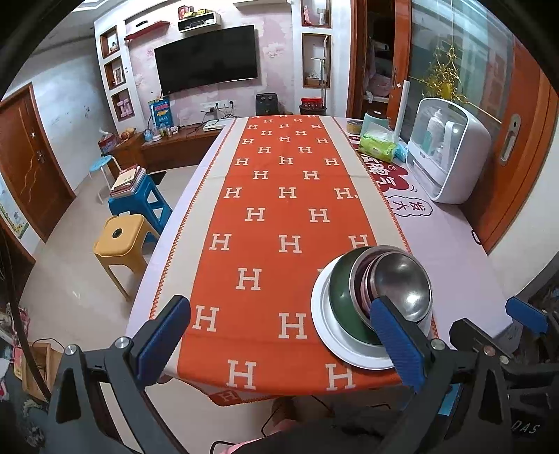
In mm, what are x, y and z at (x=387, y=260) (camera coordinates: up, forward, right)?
(-33, 282, 159)

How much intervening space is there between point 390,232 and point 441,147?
1.118 feet

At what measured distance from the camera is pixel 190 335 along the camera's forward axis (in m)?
0.32

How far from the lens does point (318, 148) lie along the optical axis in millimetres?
734

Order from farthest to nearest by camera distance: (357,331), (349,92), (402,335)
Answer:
(349,92)
(357,331)
(402,335)

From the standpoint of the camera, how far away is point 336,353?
0.28 metres

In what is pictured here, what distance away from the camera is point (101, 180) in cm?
229.3

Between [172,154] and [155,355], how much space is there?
97.22 inches

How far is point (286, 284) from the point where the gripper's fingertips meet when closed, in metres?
0.26

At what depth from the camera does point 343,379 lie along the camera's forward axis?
0.26 meters

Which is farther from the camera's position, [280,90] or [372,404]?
[280,90]

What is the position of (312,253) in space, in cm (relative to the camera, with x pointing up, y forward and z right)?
(-3.2, 42.6, 6.8)

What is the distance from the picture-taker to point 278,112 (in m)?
1.94

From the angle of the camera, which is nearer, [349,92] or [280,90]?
[349,92]

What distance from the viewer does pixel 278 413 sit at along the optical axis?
714 mm

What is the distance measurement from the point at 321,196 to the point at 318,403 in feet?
2.98

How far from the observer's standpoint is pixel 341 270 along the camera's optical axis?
34.1 cm

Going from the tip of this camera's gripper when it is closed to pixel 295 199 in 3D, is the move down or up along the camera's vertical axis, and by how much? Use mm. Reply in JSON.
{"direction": "up", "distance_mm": 129}

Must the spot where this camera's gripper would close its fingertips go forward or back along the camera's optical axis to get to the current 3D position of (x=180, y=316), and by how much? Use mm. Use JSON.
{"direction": "back", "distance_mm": 34}

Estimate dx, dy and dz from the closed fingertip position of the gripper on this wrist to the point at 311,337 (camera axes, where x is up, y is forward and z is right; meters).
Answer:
(-0.125, 0.182, 0.054)

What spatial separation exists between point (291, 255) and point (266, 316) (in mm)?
135

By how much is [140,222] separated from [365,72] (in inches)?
76.49

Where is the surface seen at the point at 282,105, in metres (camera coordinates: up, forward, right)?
(1.426, 2.021, 0.050)

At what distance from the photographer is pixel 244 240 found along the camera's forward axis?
45.3cm

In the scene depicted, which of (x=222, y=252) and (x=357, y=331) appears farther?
(x=222, y=252)

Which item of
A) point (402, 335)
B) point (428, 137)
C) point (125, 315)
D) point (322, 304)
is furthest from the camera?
point (125, 315)

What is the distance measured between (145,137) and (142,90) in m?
0.63
